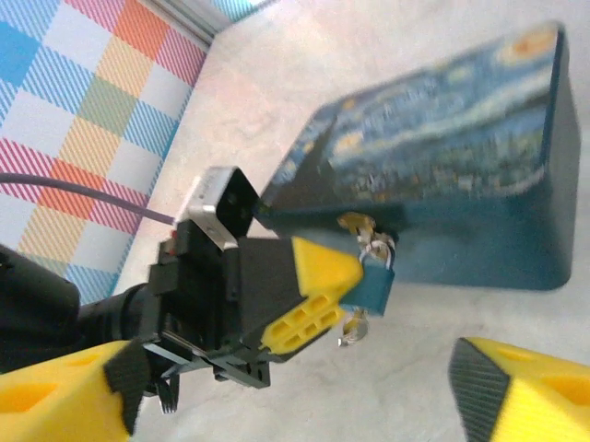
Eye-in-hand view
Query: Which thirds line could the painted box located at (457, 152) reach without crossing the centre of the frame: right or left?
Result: right
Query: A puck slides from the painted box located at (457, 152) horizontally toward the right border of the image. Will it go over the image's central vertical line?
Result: no
